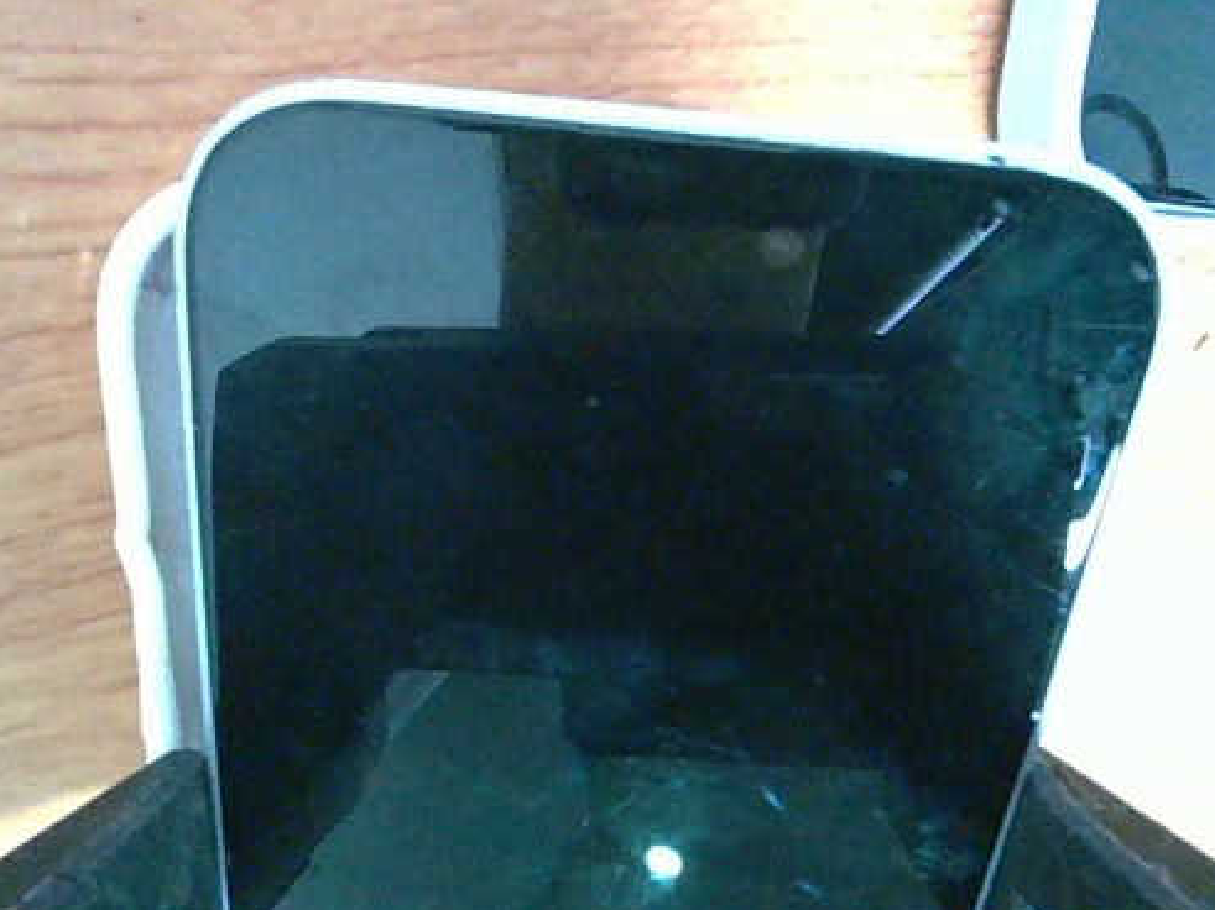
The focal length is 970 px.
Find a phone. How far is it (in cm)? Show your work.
Position in the image: (654, 456)
Edge pixels: (194, 563), (1080, 563)
Size in pixels = 1080 − 194 = 886 px
Physical size ≈ 7.0 cm
Depth = focal length × physical size ÷ size in pixels = 970 × 7.0 ÷ 886 = 7.7 cm
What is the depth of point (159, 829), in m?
0.08
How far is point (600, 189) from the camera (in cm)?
6.4
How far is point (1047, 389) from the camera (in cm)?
7.0
